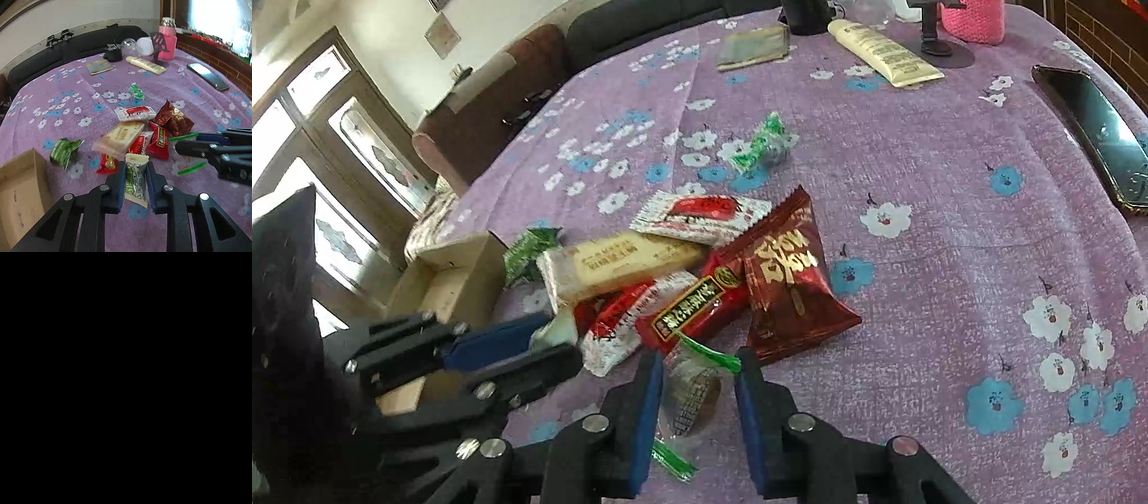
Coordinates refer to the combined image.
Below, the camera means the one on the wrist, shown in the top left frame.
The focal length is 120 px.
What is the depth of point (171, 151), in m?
0.173
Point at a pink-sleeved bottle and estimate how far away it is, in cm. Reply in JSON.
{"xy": [168, 42], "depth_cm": 33.0}
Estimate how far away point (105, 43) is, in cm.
100.6
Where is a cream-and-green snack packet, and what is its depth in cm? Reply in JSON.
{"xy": [135, 180], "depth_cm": 11.0}
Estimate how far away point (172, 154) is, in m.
0.171
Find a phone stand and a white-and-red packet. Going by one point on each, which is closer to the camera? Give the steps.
Phone stand: at (158, 45), depth ≈ 31.9 cm
White-and-red packet: at (134, 113), depth ≈ 19.3 cm
Compare the depths: 19.3 < 31.9
Closer to the camera: white-and-red packet
